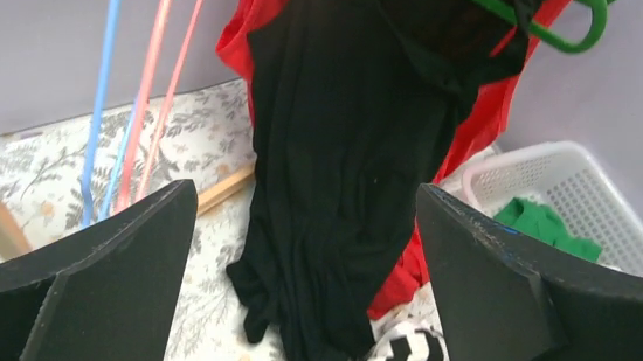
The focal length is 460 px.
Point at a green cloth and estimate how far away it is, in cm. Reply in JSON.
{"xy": [534, 220], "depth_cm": 69.6}
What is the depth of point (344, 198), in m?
0.571
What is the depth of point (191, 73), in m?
0.701
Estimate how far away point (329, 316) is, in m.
0.531
